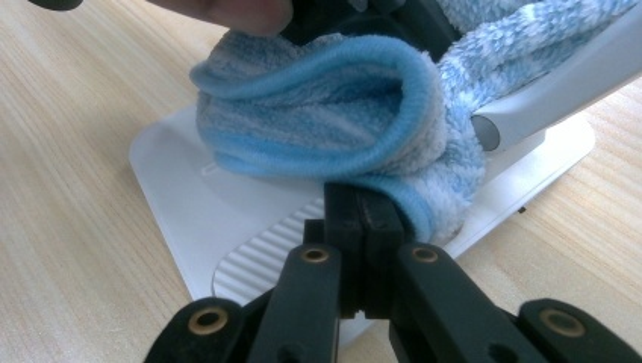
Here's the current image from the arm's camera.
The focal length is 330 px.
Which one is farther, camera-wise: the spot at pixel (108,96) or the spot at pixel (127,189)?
the spot at pixel (108,96)
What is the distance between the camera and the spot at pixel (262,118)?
12.5 cm
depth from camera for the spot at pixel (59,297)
12.5 cm
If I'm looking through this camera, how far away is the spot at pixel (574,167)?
15.0 cm
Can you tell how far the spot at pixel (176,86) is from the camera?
17.6 cm
